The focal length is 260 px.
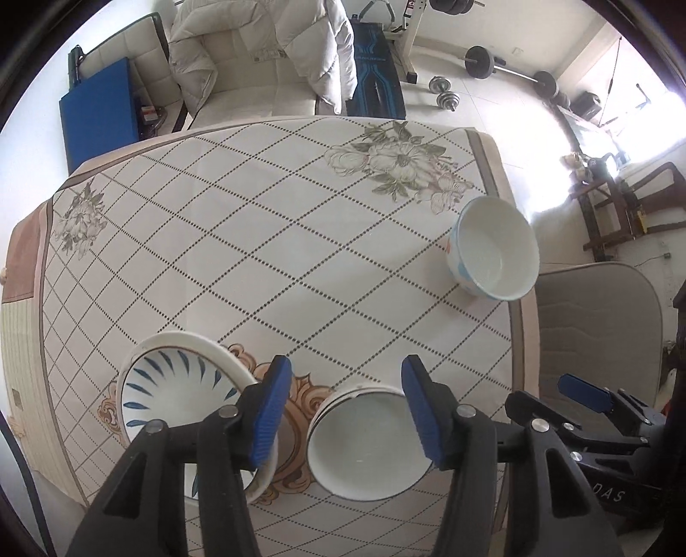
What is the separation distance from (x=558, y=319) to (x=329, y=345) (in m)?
0.470

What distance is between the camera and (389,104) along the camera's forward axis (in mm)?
1029

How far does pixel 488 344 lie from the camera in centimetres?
28.5

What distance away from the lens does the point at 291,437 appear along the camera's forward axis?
25.6cm

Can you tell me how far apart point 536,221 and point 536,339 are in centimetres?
124.7

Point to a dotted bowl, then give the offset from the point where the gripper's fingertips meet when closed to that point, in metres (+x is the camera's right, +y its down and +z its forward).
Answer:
(493, 247), offset (0.194, -0.092, 0.169)

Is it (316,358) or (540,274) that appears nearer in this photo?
(316,358)

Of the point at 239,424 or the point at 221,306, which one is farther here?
the point at 221,306

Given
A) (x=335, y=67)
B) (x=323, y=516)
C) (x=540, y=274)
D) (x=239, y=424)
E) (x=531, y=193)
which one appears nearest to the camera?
(x=239, y=424)

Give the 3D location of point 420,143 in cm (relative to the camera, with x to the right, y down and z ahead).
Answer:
(10.6, -20.6, 31.3)

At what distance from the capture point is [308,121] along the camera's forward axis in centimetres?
30.4

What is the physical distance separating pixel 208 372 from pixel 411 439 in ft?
0.666

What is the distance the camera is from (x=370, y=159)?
303 millimetres

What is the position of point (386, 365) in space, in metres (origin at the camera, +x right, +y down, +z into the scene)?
(0.045, 0.080, 0.274)

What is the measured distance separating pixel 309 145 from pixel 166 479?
0.351 meters

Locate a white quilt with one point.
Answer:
(265,55)

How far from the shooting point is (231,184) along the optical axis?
286 mm

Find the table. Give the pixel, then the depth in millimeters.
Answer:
[258, 240], 280 millimeters

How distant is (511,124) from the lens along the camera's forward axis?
4.056ft

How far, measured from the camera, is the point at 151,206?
0.275 m
